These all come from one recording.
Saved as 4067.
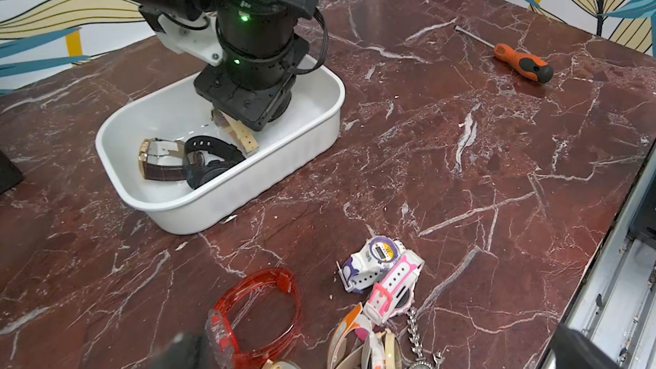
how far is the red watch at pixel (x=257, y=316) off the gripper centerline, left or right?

10.8 centimeters left, roughly.

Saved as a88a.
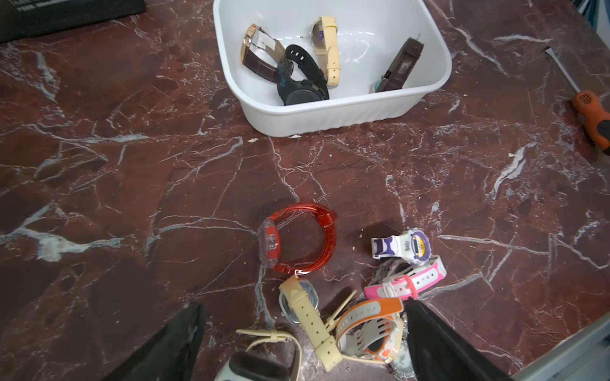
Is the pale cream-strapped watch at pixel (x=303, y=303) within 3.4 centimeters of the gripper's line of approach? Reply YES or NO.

NO.

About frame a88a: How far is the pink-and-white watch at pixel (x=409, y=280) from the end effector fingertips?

The pink-and-white watch at pixel (x=409, y=280) is 13.4 centimeters away.

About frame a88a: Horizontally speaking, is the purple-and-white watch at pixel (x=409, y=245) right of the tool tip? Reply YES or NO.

YES.

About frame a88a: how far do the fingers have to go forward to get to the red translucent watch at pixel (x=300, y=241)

Roughly 11.4 centimeters ahead of the tips.

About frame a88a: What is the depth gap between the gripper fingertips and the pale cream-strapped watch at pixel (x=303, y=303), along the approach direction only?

Approximately 5.6 centimeters.

